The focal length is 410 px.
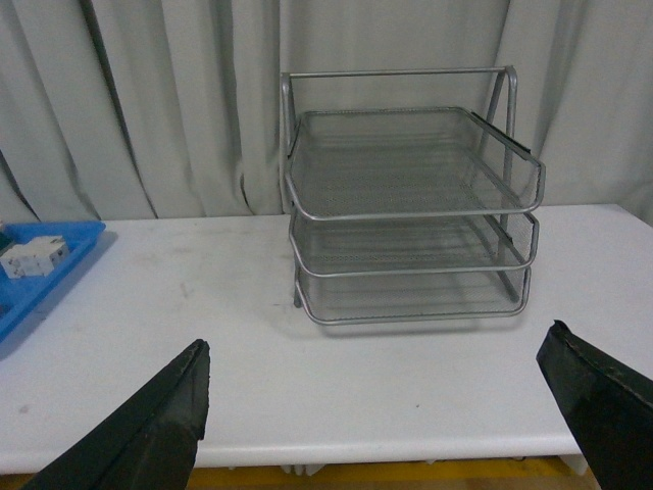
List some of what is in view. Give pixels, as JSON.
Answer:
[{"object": "rack", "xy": [408, 204]}]

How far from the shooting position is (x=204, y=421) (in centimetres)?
9.4

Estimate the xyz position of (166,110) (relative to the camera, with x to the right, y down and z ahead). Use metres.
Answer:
(-0.251, -0.218, 0.633)

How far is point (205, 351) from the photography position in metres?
0.097

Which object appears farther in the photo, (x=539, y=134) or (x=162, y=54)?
(x=539, y=134)

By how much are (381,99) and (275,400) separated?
0.477 metres

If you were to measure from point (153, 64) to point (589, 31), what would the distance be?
25.07 inches

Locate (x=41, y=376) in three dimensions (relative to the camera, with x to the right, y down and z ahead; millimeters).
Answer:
(-320, 142, 451)

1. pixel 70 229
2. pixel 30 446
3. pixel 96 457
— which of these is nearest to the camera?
pixel 96 457

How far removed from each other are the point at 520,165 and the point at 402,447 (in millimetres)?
319

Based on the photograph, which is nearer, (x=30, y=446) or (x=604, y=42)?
(x=30, y=446)

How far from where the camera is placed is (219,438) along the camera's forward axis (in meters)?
0.378

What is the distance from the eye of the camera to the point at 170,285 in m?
0.594

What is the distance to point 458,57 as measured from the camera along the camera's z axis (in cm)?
61.0

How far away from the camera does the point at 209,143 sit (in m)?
0.644

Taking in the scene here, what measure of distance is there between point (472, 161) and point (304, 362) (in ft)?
1.295

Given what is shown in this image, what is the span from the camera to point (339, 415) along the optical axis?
39.4 centimetres

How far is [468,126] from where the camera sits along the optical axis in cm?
63.4
